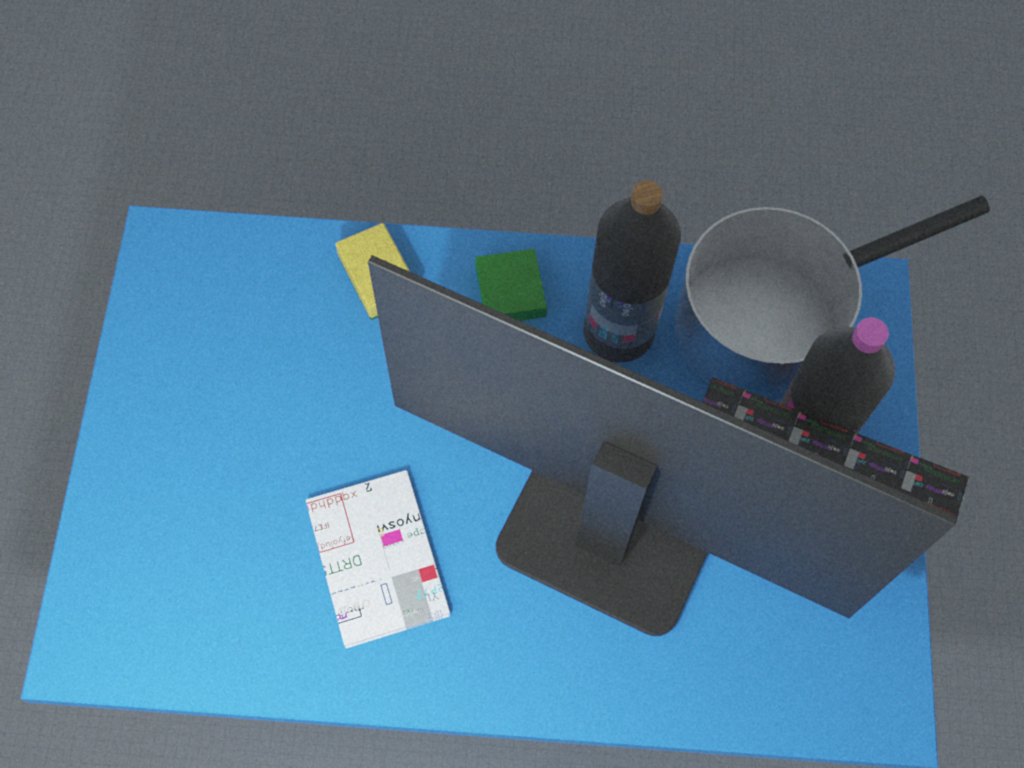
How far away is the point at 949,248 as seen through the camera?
257.8 cm

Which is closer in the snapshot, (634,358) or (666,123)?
(634,358)

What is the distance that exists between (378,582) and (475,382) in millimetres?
311

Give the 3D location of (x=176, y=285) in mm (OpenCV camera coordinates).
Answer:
(-412, -121, 1565)

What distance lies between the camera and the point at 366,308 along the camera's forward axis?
1537 mm

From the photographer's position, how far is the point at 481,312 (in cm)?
107.4

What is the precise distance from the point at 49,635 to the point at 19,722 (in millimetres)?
913

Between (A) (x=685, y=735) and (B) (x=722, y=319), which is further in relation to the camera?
(B) (x=722, y=319)

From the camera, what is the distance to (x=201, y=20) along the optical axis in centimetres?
277.9

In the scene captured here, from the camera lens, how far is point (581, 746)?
2181 mm

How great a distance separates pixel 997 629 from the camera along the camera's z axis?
7.449 ft

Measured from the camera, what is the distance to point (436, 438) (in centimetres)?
149.0

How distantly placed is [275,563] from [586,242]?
1.798 ft

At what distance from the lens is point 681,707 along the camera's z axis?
1371 mm

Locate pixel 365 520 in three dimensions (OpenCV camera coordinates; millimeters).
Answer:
(-165, 154, 1434)

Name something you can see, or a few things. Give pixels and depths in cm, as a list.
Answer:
- pot (778, 291): 156.8 cm
- book (377, 559): 141.6 cm

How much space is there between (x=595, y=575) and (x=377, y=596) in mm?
242

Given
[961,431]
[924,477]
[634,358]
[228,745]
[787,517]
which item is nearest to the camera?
[787,517]
